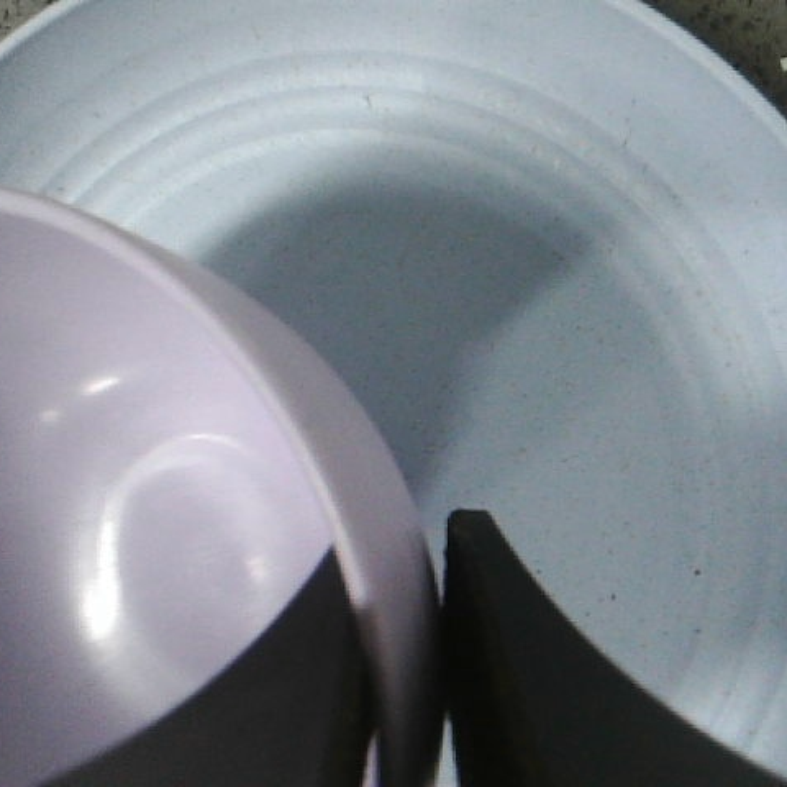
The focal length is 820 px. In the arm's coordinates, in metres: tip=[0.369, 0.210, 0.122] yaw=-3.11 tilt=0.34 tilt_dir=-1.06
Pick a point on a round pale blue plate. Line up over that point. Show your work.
Round pale blue plate: pixel (684, 328)
Going straight down, the gripper lands at: (422, 573)
Offset right in the picture: about 0.045 m
Offset up in the picture: about 0.036 m
Picture right, in the arm's axes = (cos(yaw), sin(yaw)) = (cos(-3.11), sin(-3.11)) = (-1.000, -0.032)
Picture up, in the arm's axes = (-sin(yaw), cos(yaw)) = (0.032, -1.000)
Move = offset right * picture right + offset up * picture up = 0.045 * (-1.000, -0.032) + 0.036 * (0.032, -1.000) = (-0.044, -0.037) m
Target = tip + move = (0.369, 0.210) + (-0.044, -0.037) = (0.325, 0.173) m
Distance to move = sqrt((-0.044)^2 + (-0.037)^2) = 0.057 m
Lined up already (within 0.02 m)? 0.057 >= 0.02, so no
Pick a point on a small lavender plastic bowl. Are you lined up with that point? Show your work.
Small lavender plastic bowl: pixel (110, 491)
Going straight down, the gripper lands at: (422, 573)
Offset right in the picture: about -0.069 m
Offset up in the picture: about 0.001 m
Picture right, in the arm's axes = (cos(yaw), sin(yaw)) = (cos(-3.11), sin(-3.11)) = (-1.000, -0.032)
Picture up, in the arm's axes = (-sin(yaw), cos(yaw)) = (0.032, -1.000)
Move = offset right * picture right + offset up * picture up = -0.069 * (-1.000, -0.032) + 0.001 * (0.032, -1.000) = (0.069, 0.001) m
Target = tip + move = (0.369, 0.210) + (0.069, 0.001) = (0.438, 0.211) m
Distance to move = sqrt(0.069^2 + 0.001^2) = 0.069 m
Lined up (within 0.02 m)? 0.069 >= 0.02, so no
